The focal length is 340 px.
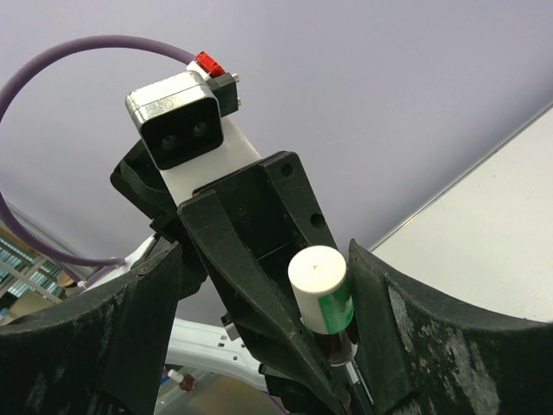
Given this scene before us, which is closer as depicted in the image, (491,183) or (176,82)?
(176,82)

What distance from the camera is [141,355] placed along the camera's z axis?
0.338 feet

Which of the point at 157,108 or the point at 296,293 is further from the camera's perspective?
the point at 157,108

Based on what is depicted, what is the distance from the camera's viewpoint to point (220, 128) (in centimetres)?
19.0

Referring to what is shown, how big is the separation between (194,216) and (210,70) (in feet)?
0.264

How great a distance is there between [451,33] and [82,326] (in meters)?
0.715

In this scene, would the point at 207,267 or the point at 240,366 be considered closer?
the point at 207,267

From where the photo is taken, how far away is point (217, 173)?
0.656ft

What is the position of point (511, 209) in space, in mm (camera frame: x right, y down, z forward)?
(363, 3, 518)

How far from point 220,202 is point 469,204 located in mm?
546

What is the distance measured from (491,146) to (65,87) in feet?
2.610

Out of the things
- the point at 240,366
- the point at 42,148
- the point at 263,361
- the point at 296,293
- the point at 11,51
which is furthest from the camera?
the point at 42,148

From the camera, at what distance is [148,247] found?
1.112ft

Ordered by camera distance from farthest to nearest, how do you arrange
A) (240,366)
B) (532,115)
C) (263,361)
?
1. (532,115)
2. (240,366)
3. (263,361)

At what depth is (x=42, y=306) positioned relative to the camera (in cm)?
223.3

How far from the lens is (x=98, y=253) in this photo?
654 mm

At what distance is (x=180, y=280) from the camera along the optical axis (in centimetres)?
14.6

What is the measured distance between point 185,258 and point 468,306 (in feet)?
0.801

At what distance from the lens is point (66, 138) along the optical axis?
56.8 centimetres

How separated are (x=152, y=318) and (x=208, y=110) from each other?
4.21 inches

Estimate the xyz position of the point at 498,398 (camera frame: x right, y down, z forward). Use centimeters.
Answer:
(3.6, 3.1, 5.4)

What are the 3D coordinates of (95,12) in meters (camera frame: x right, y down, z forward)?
(-0.270, -0.290, 0.504)

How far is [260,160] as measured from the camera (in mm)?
207
